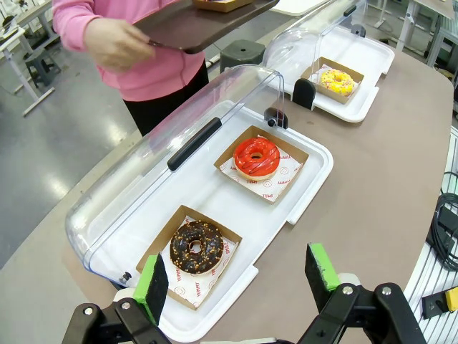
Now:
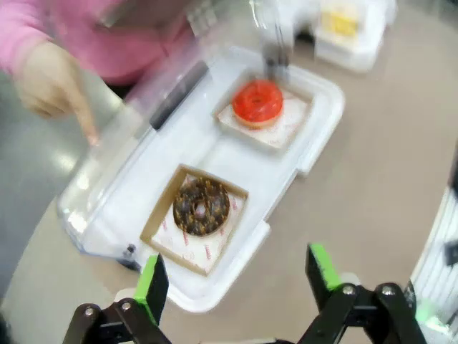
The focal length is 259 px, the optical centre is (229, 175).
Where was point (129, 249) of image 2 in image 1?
[125, 276]
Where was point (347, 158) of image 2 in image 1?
[333, 214]
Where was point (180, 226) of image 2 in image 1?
[175, 262]
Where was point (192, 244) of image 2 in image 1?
[184, 280]
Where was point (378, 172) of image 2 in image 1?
[361, 228]
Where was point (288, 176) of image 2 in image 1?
[279, 227]
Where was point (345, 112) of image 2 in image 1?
[334, 173]
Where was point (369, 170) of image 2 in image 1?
[352, 225]
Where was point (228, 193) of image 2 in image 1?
[223, 237]
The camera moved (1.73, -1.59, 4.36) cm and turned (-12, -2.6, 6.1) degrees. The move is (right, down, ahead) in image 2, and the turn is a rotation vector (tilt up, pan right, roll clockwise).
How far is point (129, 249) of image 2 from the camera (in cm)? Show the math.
In image 1: (125, 276)
Lens distortion: too large to triangulate
Depth by eye ≈ 37.6 cm
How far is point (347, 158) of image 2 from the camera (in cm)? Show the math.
In image 1: (333, 214)
Lens distortion: too large to triangulate
Depth by eye ≈ 41.2 cm
